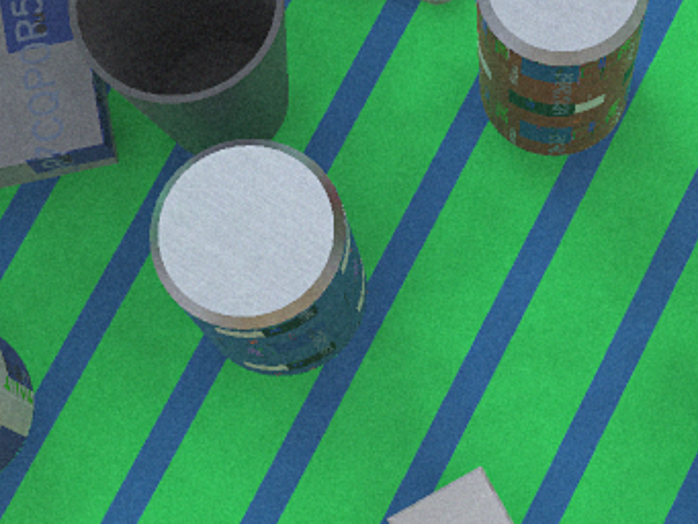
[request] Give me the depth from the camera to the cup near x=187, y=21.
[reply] ~73.8 cm
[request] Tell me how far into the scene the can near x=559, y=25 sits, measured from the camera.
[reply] ~62.3 cm
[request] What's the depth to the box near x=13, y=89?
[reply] ~73.8 cm
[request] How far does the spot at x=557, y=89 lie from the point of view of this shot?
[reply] ~64.8 cm
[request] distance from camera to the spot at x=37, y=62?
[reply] ~74.0 cm
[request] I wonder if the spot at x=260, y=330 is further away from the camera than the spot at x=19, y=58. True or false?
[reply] False
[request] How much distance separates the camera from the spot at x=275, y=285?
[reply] ~62.1 cm
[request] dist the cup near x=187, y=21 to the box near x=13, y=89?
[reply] ~8.1 cm
